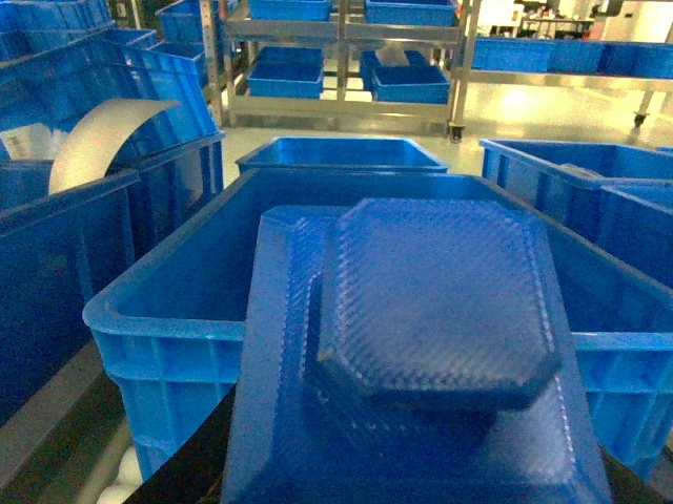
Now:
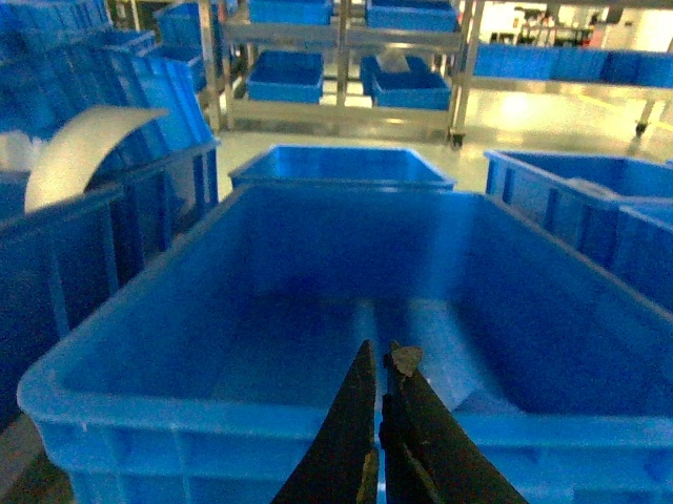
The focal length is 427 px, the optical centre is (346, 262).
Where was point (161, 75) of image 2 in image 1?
[169, 69]
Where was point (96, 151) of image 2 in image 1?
[114, 139]
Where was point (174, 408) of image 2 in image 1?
[208, 324]
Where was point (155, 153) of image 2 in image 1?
[165, 144]
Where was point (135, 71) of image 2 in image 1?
[145, 66]
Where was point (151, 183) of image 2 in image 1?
[163, 171]
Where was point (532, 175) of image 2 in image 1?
[524, 161]
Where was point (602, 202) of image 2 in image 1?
[586, 182]
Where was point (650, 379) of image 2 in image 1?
[611, 322]
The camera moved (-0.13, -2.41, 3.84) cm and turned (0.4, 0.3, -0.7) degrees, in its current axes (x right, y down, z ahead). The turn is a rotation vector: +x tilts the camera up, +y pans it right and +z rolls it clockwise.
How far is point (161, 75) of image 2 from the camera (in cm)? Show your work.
Match in image 1: (169, 69)
Lens distortion: small
Corrected for the turn = (169, 69) rotated by (-0.4, -0.3, 0.7) degrees = (169, 70)
Disparity in x = 169 - 161 = 8 px, too small to triangulate
Depth by eye ≈ 73.7 cm
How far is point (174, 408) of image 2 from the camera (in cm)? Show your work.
Match in image 1: (208, 324)
Lens distortion: small
Corrected for the turn = (208, 324) rotated by (-0.4, -0.3, 0.7) degrees = (205, 325)
Disparity in y = 325 - 408 = -83 px
Pixels from centre = 325 - 262 = 63 px
Depth = (focal length × move down - pixels from centre × move ahead) / disparity = (427 × (-2.41) - 63 × 3.84) / (-83) = (-1029.07 - 241.92) / (-83) = -1270.99 / (-83) = 15.3 cm
